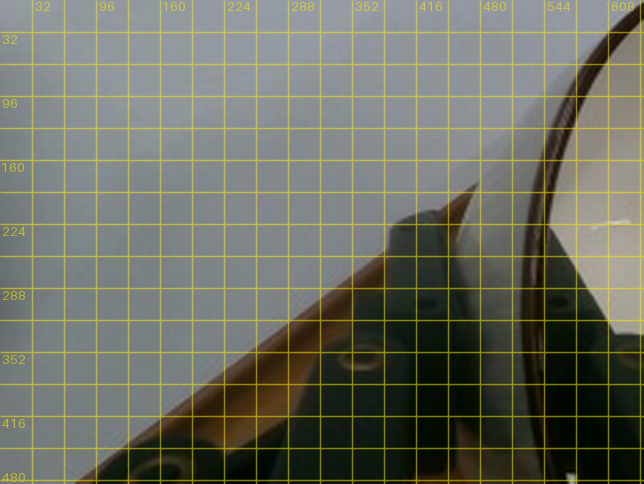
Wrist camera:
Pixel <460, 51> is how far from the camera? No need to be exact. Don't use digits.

two hundred sixteen millimetres

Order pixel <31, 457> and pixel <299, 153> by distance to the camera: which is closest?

pixel <31, 457>

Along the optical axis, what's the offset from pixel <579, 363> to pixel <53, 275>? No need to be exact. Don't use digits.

eighty-nine millimetres

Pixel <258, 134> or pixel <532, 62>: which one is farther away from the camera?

pixel <532, 62>

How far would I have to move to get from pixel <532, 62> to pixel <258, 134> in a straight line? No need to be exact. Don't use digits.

one hundred thirteen millimetres

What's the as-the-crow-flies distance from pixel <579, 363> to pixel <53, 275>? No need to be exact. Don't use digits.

one hundred thirty millimetres

